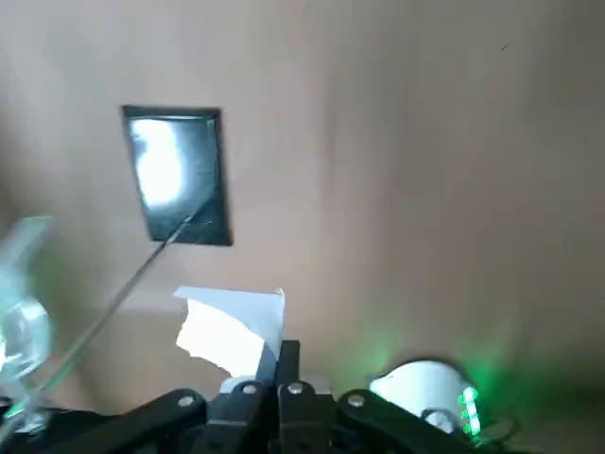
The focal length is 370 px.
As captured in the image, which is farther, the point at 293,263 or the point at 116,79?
the point at 293,263

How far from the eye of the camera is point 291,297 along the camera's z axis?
23.94 inches

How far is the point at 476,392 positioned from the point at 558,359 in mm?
150

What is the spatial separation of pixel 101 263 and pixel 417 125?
0.543m

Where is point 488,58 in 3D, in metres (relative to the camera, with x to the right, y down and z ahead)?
(0.207, -0.191, 0.408)

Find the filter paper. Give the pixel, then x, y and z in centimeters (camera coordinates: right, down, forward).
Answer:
(241,317), at (-2.6, 3.8, 15.5)

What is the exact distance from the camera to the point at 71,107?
0.486 metres

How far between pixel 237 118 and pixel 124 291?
376mm

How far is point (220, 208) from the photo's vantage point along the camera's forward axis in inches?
20.91

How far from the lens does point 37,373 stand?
2.584 feet

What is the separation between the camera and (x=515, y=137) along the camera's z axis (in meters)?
0.446

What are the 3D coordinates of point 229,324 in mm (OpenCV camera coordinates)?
(-32, 42, 158)

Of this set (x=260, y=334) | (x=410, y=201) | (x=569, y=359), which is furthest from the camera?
(x=569, y=359)

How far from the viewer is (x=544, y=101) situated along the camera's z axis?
16.66 inches

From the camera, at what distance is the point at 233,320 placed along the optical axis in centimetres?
15.7

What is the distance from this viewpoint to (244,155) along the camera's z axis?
1.624 ft

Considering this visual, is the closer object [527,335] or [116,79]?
[116,79]

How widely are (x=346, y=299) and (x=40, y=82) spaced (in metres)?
0.530
